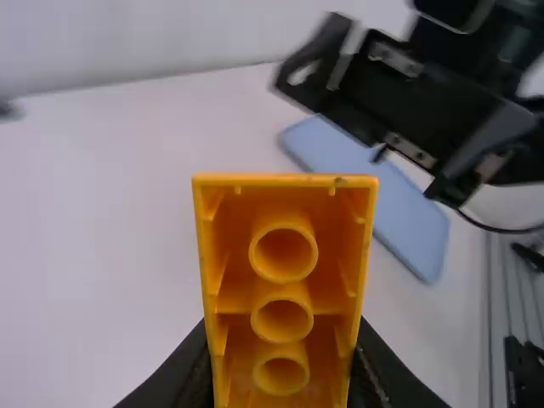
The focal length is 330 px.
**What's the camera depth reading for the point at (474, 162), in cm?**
15.5 centimeters

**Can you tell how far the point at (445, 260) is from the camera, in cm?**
65.3 centimeters

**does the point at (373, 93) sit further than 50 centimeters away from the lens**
nope

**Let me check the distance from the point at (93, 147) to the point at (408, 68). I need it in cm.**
34.3 centimeters

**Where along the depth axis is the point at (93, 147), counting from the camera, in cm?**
37.9 centimeters

